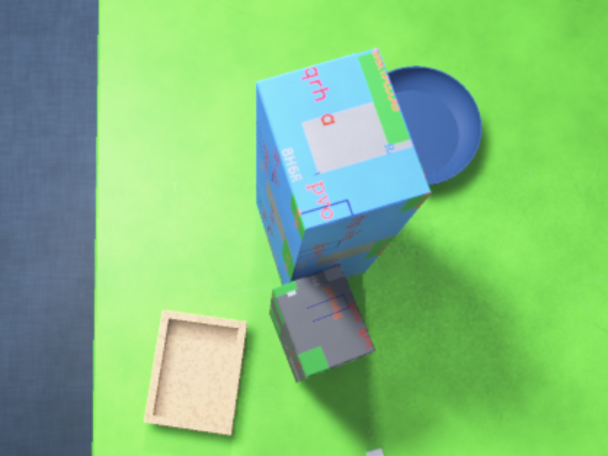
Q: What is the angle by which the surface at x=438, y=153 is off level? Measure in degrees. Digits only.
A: 0
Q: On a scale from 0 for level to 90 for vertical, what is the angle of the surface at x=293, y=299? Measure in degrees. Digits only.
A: 0
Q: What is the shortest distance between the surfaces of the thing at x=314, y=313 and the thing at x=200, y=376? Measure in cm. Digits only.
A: 2
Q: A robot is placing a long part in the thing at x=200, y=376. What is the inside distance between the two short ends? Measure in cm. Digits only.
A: 7
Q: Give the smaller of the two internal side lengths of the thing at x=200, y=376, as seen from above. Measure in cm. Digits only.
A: 5
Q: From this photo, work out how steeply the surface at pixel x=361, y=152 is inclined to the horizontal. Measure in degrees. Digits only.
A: 0
